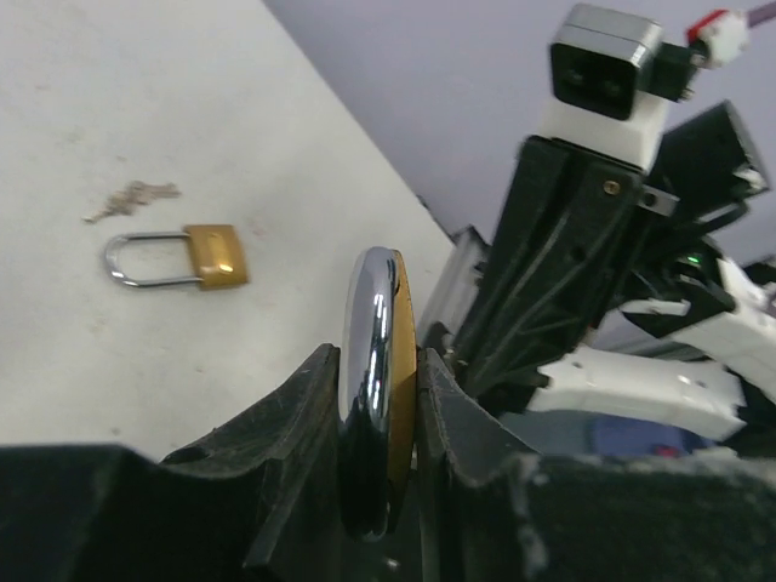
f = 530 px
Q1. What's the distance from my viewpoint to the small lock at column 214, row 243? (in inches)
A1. 17.7 inches from the camera.

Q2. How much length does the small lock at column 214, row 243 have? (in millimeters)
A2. Around 110 millimeters long.

